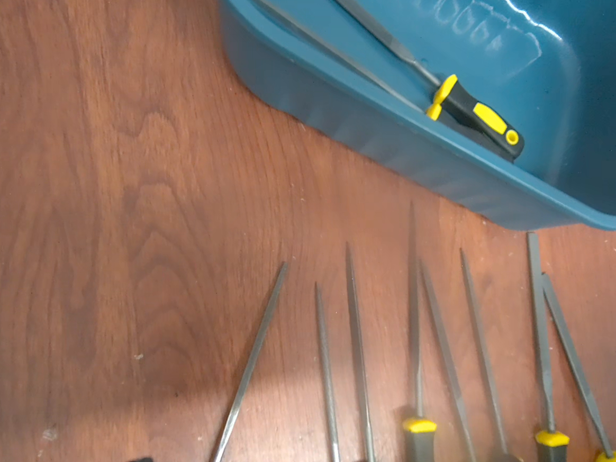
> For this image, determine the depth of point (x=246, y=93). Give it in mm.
roughly 198 mm
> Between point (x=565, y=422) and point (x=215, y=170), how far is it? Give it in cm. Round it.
roughly 26 cm
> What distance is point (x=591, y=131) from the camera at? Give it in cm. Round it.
roughly 22 cm
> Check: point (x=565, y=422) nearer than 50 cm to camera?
yes
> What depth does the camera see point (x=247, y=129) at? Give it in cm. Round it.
roughly 19 cm
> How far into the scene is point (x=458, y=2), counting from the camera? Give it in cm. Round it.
roughly 24 cm
